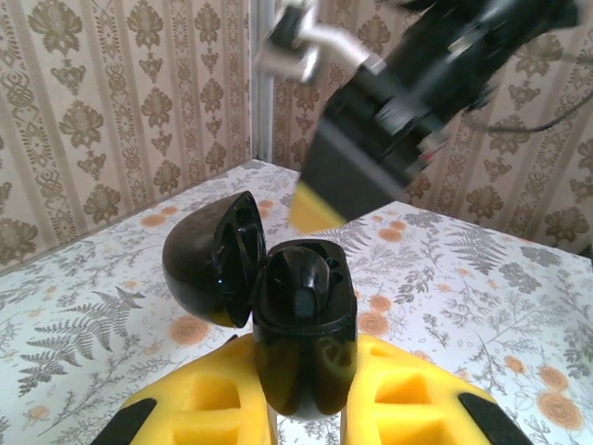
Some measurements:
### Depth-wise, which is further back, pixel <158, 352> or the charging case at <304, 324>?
Pixel <158, 352>.

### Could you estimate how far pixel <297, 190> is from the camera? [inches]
7.9 in.

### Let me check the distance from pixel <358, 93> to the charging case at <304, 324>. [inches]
6.3 in.

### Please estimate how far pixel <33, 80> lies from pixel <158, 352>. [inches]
15.7 in.

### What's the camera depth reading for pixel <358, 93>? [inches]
7.5 in.

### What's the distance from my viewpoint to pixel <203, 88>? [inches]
28.9 in.

